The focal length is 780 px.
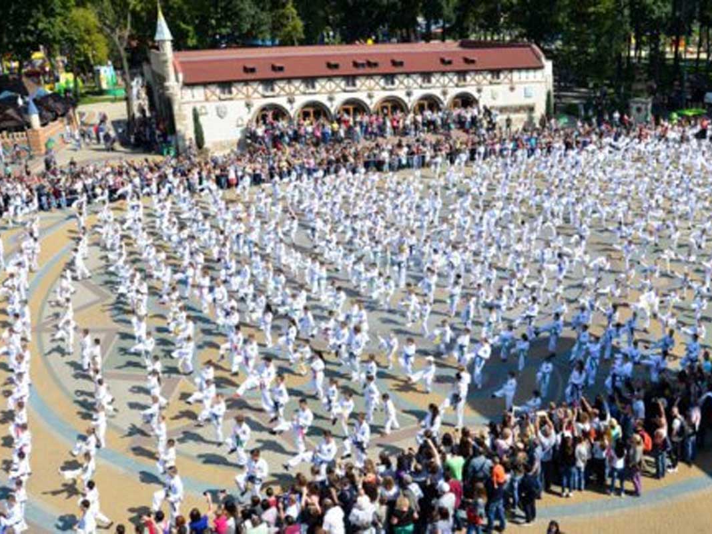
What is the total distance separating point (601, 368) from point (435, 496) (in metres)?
9.36

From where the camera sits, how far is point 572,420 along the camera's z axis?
16.0m

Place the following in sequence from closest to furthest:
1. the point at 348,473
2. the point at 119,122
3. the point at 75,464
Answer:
the point at 348,473 < the point at 75,464 < the point at 119,122

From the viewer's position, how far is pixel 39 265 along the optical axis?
103ft

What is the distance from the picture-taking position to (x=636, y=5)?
2376 inches

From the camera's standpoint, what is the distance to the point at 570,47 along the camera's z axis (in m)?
66.1

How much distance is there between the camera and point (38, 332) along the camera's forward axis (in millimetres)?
25640

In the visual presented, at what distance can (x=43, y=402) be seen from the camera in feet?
69.2

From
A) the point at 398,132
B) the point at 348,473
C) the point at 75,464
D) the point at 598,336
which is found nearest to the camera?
the point at 348,473

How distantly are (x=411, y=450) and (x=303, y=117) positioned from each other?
4168 cm

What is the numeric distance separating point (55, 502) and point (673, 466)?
1337 cm

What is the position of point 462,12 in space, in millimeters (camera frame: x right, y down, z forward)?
(9741, -23242, 71691)

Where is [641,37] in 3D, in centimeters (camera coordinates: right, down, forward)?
(2417, -1941, 6677)

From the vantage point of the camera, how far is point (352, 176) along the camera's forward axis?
4119cm

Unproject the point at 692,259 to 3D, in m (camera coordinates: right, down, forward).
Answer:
(12.39, -0.26, 29.09)

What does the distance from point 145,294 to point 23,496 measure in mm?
10239

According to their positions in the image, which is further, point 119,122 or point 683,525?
point 119,122

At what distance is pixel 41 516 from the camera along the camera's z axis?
16350mm

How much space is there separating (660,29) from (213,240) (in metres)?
47.3

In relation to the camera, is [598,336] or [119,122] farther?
[119,122]

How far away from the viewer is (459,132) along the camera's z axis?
54.6 m

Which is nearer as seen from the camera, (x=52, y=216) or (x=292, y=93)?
(x=52, y=216)

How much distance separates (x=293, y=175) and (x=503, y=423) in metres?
26.7
